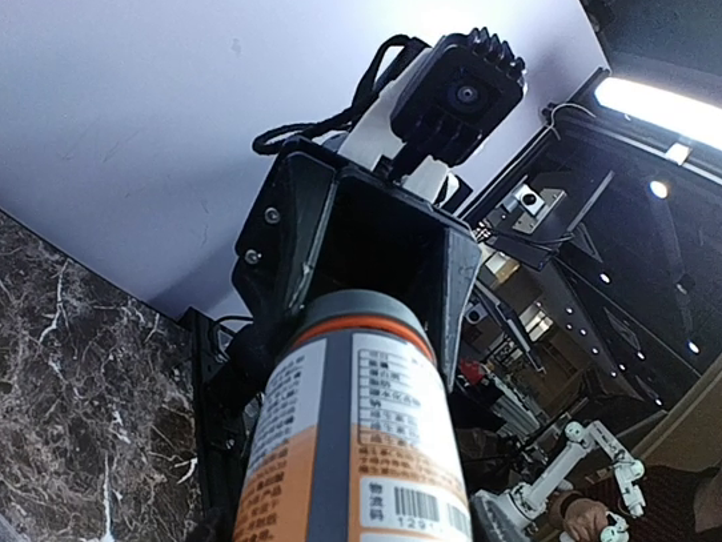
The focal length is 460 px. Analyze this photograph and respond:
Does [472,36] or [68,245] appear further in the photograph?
[68,245]

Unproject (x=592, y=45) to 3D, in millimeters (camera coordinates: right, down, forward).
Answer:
(469, -456, 770)

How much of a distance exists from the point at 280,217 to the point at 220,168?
55.5 cm

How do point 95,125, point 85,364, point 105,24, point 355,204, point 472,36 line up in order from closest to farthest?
point 472,36, point 355,204, point 85,364, point 105,24, point 95,125

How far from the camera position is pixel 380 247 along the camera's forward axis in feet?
0.688

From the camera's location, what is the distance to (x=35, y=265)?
1.648 feet

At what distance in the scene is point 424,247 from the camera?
0.672 feet

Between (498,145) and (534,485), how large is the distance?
78.2cm

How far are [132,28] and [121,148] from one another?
0.182 m

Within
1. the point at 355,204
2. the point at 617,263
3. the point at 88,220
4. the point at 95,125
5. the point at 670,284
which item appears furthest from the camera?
the point at 617,263

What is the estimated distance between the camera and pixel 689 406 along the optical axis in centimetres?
198.3

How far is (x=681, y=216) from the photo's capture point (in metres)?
3.319

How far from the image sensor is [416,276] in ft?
0.688

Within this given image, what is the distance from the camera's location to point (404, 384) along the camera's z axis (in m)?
0.103

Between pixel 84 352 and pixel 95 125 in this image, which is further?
pixel 95 125

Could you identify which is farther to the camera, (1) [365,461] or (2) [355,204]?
(2) [355,204]

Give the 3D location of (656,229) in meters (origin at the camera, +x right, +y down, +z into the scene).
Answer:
(2.798, -0.409, 3.713)

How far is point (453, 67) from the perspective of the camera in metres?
0.152

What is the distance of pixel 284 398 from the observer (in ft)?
0.333

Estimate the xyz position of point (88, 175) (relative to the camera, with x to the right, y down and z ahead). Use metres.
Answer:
(-0.418, -0.151, 0.608)

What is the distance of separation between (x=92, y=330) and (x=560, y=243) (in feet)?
2.259

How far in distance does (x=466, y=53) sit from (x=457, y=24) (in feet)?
2.101

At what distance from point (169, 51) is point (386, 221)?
55.1 centimetres
